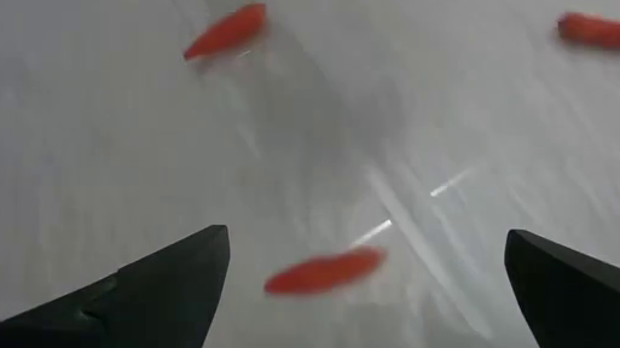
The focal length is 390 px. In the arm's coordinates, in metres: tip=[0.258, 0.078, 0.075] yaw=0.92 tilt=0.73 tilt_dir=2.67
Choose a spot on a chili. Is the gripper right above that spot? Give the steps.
Chili: at (325, 271)
Where the gripper would land: (382, 273)
Gap right in the image ~ -0.026 m
Gap up in the image ~ 0.001 m
Image right, in the arm's axes = (cos(yaw), sin(yaw)) = (cos(0.92), sin(0.92)) = (0.606, 0.796)
Image up, in the arm's axes = (-sin(yaw), cos(yaw)) = (-0.796, 0.606)
Move = gap right * image right + gap up * image up = -0.026 * (0.606, 0.796) + 0.001 * (-0.796, 0.606) = (-0.017, -0.020) m
Target = tip + move = (0.258, 0.078) + (-0.017, -0.020) = (0.241, 0.058) m
Distance to move = sqrt((-0.017)**2 + (-0.020)**2) = 0.026 m
Lined up (within 0.02 m)? 0.026 >= 0.02, so no
